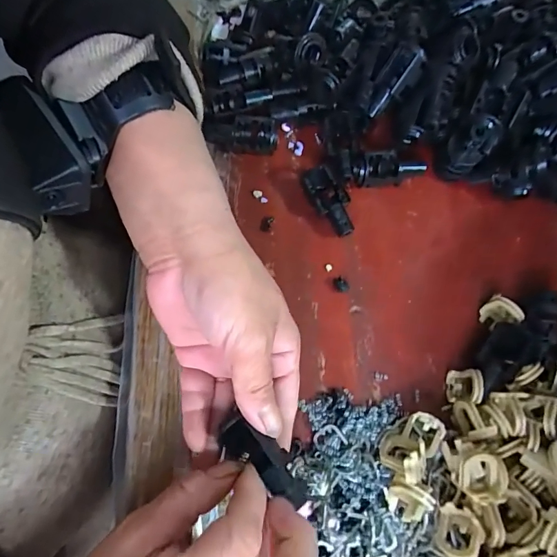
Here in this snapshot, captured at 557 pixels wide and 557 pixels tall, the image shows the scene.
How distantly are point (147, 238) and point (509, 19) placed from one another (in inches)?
12.96

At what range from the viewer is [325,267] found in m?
0.29

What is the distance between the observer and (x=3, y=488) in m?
0.20

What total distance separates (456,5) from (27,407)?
1.369ft

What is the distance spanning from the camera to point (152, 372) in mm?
244

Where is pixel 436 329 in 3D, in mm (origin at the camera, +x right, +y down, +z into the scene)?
(110, 36, 277)

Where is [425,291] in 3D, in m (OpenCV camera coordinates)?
(0.106, 0.009, 0.286)

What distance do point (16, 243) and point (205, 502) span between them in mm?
135

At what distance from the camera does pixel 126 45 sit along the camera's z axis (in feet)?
0.59

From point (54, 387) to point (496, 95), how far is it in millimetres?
341

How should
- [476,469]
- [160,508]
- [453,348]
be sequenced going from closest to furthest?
1. [160,508]
2. [476,469]
3. [453,348]

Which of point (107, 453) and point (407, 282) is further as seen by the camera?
point (407, 282)

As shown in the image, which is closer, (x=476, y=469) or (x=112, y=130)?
(x=112, y=130)

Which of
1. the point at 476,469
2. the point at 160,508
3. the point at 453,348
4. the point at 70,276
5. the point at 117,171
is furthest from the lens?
the point at 453,348

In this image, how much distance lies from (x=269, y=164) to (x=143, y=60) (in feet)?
0.45

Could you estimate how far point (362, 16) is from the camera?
31.0cm

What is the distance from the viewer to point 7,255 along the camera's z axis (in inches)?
5.76

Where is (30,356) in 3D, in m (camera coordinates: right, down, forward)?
(-0.131, 0.041, 0.210)

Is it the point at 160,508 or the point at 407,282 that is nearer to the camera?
the point at 160,508

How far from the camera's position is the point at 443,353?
27.2cm

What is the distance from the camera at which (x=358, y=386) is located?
0.26m

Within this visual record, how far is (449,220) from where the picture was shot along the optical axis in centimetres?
30.6
